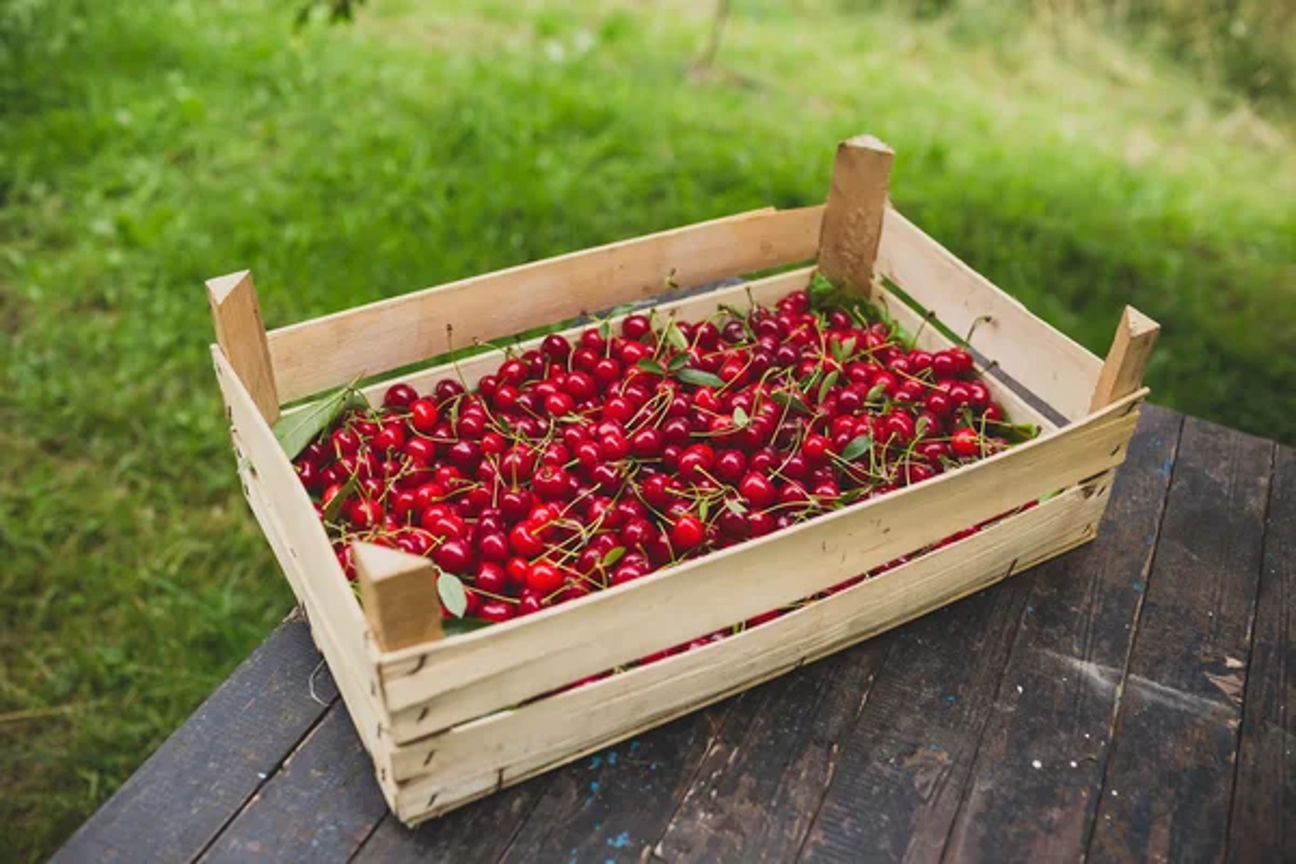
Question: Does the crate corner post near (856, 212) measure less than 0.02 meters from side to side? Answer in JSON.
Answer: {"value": false}

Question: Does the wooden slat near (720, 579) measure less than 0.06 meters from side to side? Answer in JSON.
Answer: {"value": true}

